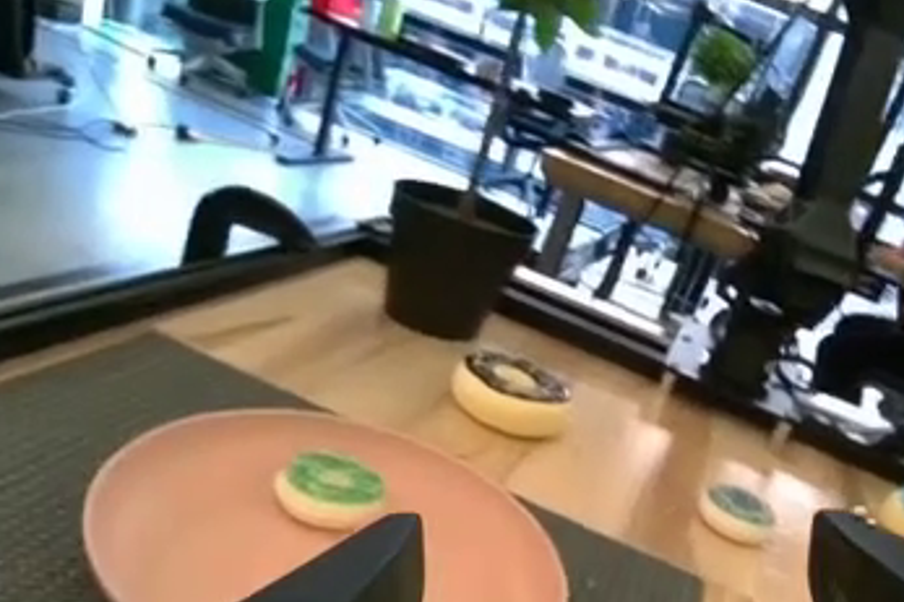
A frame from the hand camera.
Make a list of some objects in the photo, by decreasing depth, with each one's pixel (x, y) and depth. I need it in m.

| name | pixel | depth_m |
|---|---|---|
| black plant pot | [446, 274] | 0.644 |
| chocolate toy donut | [517, 397] | 0.545 |
| green toy donut | [316, 488] | 0.379 |

